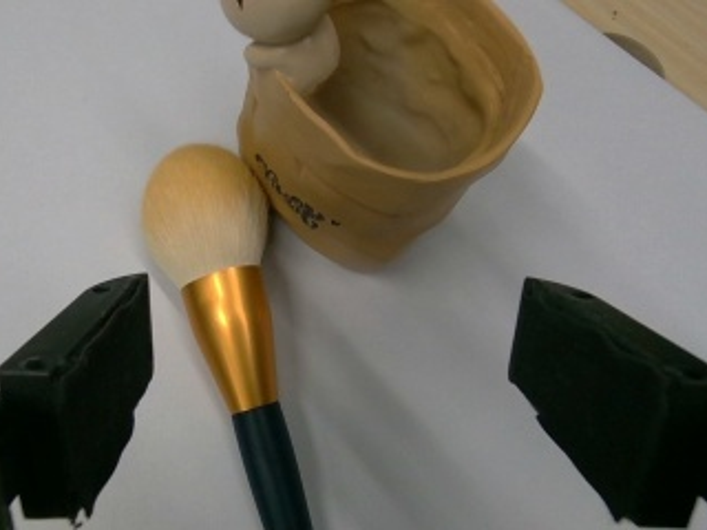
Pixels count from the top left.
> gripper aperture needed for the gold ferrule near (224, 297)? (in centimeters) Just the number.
2.3
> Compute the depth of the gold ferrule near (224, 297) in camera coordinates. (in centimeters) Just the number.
15.8
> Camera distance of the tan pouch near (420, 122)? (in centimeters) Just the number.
18.3
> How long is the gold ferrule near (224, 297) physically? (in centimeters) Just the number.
4.5
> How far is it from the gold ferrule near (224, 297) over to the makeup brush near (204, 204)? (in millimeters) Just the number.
31
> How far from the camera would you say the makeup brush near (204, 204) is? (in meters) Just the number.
0.158
